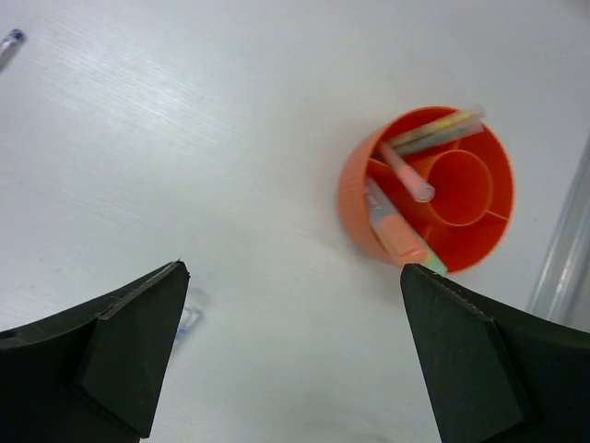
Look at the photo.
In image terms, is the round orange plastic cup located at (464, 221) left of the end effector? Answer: No.
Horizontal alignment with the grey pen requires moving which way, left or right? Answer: left
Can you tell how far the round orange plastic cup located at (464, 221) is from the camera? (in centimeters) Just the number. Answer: 29.6
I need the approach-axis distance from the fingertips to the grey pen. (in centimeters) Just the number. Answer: 26.1
